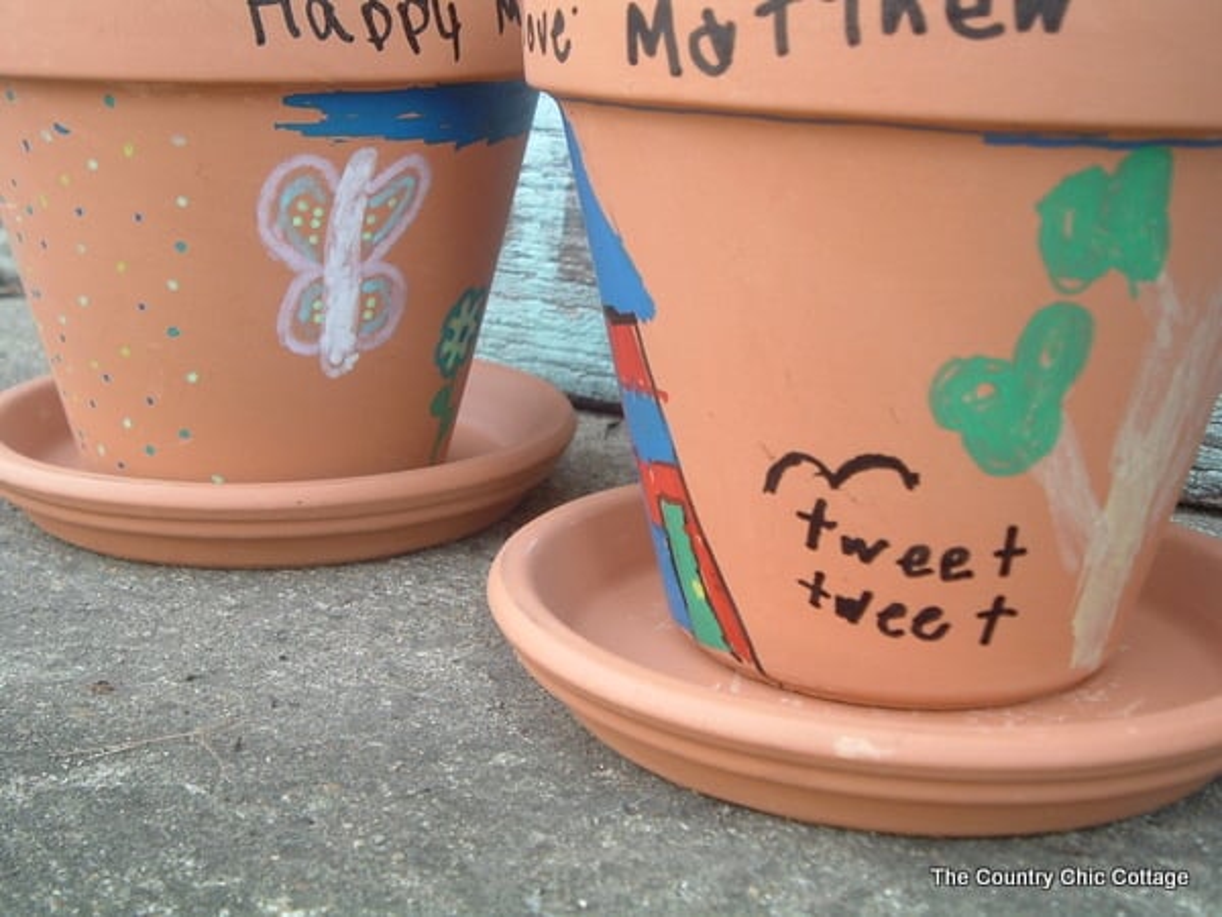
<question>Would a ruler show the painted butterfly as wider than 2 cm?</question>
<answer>yes</answer>
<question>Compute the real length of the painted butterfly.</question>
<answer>5.6 cm</answer>
